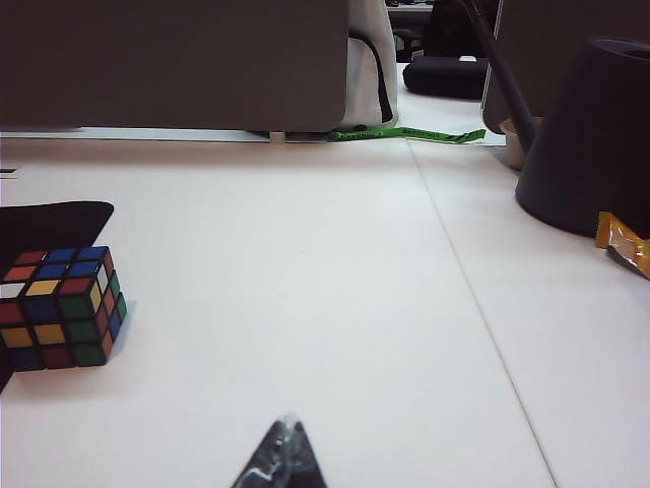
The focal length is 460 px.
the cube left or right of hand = left
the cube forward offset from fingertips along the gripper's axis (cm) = 15.3
